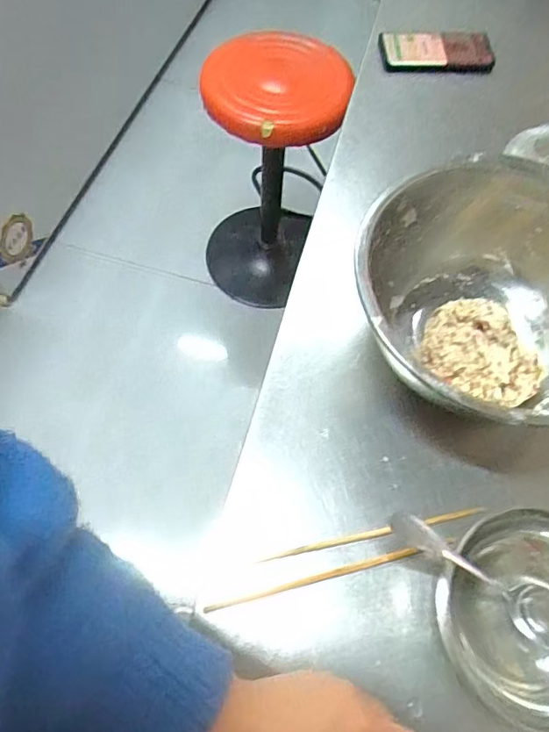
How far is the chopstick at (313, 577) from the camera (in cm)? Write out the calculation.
Opposite edges: (203, 612), (417, 550)
True size across the view ≈ 19.4 cm
Apparent size = √((417 - 203)² + (612 - 550)²) = 223 px
Focal length ≈ 520 px
Depth = focal length · true size / apparent size = 520 · 19.4 / 223 = 45.2 cm
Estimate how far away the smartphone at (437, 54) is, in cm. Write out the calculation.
Opposite edges: (381, 53), (493, 53)
True size across the view ≈ 17.7 cm
Apparent size = 493 - 381 = 112 px
Depth = focal length · true size / apparent size = 520 · 17.7 / 112 = 82.2 cm
